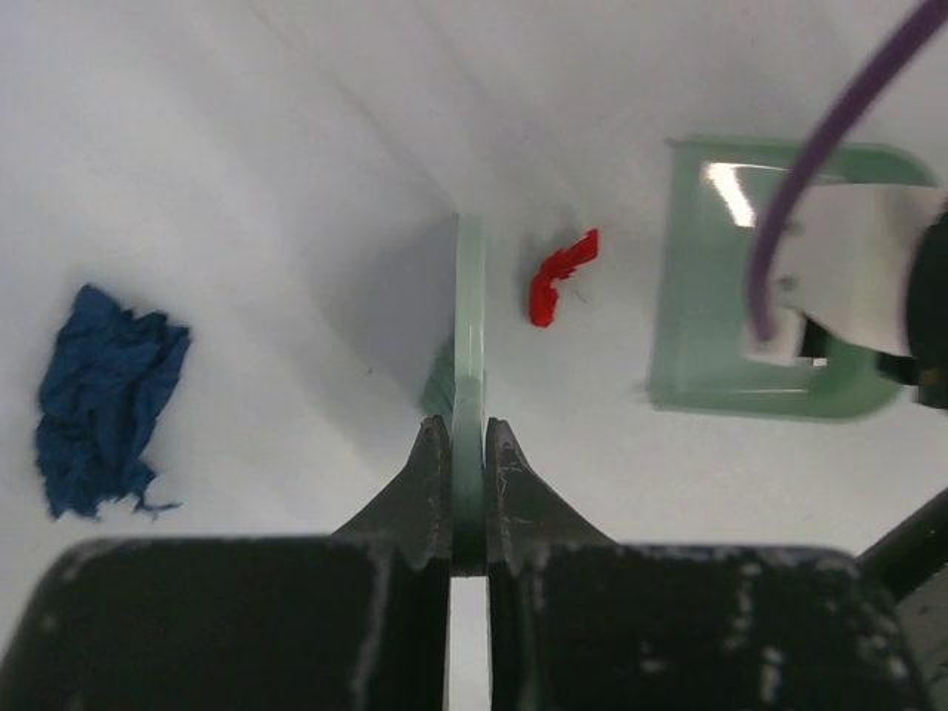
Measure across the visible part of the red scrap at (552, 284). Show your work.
Real size ~ 5.5 cm
Opposite edges: (530, 317), (589, 230)
Apparent size = sqrt((589 - 530)**2 + (317 - 230)**2) = 105 px
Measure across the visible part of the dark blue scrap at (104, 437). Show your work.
Real size ~ 10.8 cm
Opposite edges: (94, 518), (122, 309)
Apparent size = sqrt((122 - 94)**2 + (518 - 309)**2) = 211 px
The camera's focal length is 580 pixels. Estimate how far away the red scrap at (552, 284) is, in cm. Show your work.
Depth = focal length * real size / apparent size = 580 * 5.5 / 105 = 30.4 cm
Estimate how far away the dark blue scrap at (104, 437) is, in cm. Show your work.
Depth = focal length * real size / apparent size = 580 * 10.8 / 211 = 29.7 cm
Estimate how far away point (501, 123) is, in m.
0.292
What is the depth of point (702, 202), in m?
0.309
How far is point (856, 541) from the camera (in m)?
0.352
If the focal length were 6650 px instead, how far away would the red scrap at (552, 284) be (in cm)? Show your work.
Depth = focal length * real size / apparent size = 6650 * 5.5 / 105 = 348.3 cm
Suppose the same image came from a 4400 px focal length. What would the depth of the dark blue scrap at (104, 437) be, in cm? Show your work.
Depth = focal length * real size / apparent size = 4400 * 10.8 / 211 = 225.2 cm
